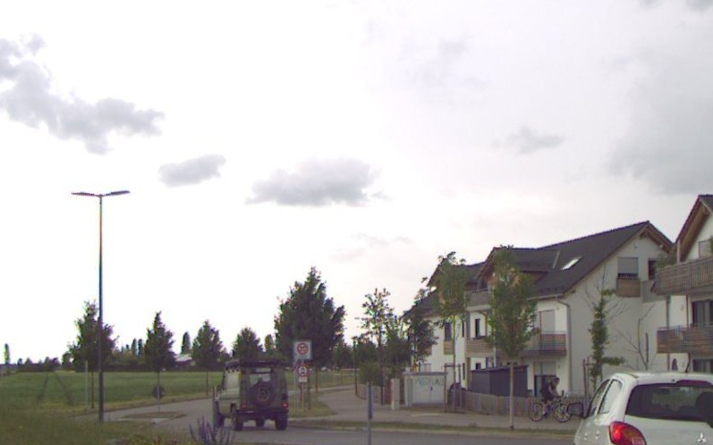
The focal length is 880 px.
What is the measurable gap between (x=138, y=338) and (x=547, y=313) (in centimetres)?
2878

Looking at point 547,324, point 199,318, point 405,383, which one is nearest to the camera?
point 405,383

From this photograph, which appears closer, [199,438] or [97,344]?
[199,438]

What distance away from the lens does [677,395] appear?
7.78 m

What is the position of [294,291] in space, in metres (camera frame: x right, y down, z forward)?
(-3.07, 3.33, 43.50)

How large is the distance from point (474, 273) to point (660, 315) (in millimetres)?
12636

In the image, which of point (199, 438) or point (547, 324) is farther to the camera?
point (547, 324)

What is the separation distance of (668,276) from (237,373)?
25903mm

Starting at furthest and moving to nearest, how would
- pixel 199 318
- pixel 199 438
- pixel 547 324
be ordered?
pixel 199 318
pixel 547 324
pixel 199 438

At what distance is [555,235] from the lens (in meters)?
59.4

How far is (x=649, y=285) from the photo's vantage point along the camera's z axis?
50.7m

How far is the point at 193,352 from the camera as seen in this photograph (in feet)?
245

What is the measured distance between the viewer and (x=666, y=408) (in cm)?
751

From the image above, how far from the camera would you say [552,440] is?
57.4 feet

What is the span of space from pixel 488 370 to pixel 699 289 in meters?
11.5

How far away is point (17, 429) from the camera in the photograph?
8740 millimetres

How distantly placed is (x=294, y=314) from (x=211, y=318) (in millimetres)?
33921

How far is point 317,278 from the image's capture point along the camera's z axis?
44.2 metres

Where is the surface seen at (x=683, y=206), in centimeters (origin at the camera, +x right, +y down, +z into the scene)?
(1627, -62, 4508)

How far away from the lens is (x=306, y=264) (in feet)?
145

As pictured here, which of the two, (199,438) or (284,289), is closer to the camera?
(199,438)

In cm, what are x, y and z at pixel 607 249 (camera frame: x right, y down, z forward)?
(1432, 160, 5124)

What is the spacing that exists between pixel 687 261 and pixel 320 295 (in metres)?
17.5
